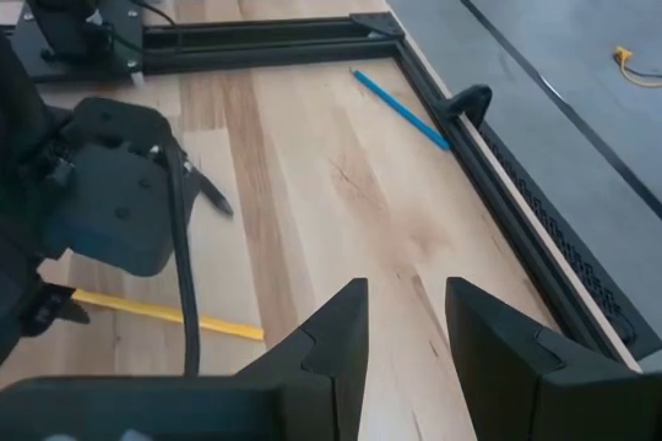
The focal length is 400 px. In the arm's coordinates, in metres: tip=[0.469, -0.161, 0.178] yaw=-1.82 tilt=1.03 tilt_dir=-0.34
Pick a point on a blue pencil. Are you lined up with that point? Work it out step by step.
Blue pencil: pixel (432, 134)
Spot straight below the gripper: (339, 431)
Gap right in the image ≈ 0.088 m
Gap up in the image ≈ 0.297 m
Image right, in the arm's axes = (cos(yaw), sin(yaw)) = (cos(-1.82), sin(-1.82)) = (-0.247, -0.969)
Image up, in the arm's axes = (-sin(yaw), cos(yaw)) = (0.969, -0.247)
Move = gap right * image right + gap up * image up = 0.088 * (-0.247, -0.969) + 0.297 * (0.969, -0.247) = (0.266, -0.159) m
Target = tip + move = (0.469, -0.161) + (0.266, -0.159) = (0.735, -0.320) m
Length of the move = sqrt(0.266^2 + (-0.159)^2) = 0.310 m
Lined up (within 0.02 m)? 0.310 >= 0.02, so no
